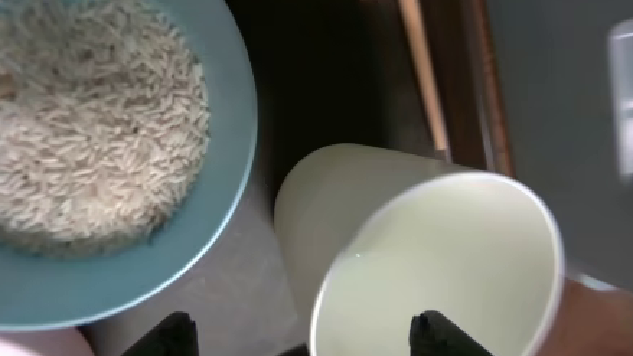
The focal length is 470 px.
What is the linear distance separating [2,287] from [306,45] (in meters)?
0.131

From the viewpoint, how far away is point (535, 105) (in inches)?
7.75

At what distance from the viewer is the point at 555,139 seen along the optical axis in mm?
195

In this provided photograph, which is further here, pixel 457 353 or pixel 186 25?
pixel 186 25

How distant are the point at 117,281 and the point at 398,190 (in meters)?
0.095

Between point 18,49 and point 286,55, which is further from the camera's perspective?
point 286,55

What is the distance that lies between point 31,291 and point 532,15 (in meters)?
0.199

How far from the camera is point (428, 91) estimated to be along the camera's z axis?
0.197 metres

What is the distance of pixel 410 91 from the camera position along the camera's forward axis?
198 mm

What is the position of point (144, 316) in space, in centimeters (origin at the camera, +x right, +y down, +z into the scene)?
(-7.0, 5.7, 19.0)

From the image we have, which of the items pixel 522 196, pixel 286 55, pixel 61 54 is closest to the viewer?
pixel 522 196

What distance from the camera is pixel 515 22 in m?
0.187

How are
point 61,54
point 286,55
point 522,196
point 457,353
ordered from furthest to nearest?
point 286,55
point 61,54
point 522,196
point 457,353

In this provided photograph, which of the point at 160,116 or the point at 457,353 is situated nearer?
the point at 457,353

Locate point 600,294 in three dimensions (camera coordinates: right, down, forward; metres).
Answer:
(0.164, 0.068, 0.276)

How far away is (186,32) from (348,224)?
96mm

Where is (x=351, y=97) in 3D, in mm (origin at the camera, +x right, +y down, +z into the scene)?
(14, -33, 190)

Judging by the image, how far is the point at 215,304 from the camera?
0.198m

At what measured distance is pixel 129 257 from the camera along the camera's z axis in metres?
0.155

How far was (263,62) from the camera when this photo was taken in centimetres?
17.6

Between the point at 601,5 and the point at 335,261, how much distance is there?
0.124 meters

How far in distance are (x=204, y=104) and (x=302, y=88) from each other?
0.039 meters

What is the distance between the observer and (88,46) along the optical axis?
0.155 m
